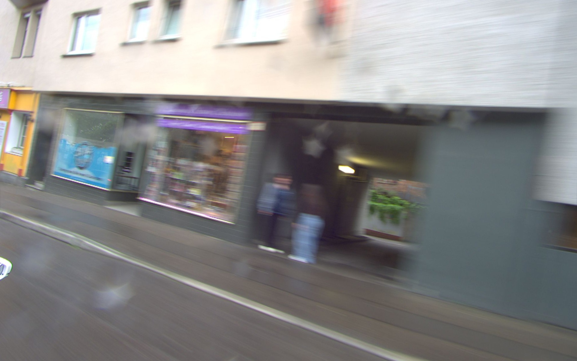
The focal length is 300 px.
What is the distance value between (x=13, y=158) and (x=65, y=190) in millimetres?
4131

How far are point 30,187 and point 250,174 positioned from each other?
9863 millimetres

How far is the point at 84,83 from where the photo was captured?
9.70 metres

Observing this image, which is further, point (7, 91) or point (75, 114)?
point (7, 91)

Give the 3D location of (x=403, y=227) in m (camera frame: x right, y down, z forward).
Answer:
(8.06, 2.65, 21.03)

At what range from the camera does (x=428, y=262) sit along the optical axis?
16.7ft

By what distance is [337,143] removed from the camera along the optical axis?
956 centimetres

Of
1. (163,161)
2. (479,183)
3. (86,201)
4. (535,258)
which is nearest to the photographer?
(535,258)

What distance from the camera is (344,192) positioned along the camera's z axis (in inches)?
506

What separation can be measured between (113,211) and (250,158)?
16.4 feet

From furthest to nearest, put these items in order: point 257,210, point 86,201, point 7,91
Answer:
point 7,91 > point 86,201 > point 257,210

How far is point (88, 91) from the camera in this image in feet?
31.3

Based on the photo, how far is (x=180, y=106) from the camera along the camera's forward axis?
26.5 ft

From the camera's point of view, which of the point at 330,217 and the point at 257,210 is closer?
the point at 257,210

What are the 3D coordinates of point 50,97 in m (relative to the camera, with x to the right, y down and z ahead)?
(-8.99, -3.31, 11.14)

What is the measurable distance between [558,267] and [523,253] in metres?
0.46

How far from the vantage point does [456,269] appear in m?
4.90

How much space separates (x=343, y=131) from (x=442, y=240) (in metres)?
3.78

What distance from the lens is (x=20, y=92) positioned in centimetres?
1197

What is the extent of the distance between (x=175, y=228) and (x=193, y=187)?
1861 millimetres

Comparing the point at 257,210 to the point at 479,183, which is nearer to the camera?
the point at 479,183

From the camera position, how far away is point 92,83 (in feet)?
31.1

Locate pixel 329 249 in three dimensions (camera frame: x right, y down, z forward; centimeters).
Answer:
(126, 184, 936)
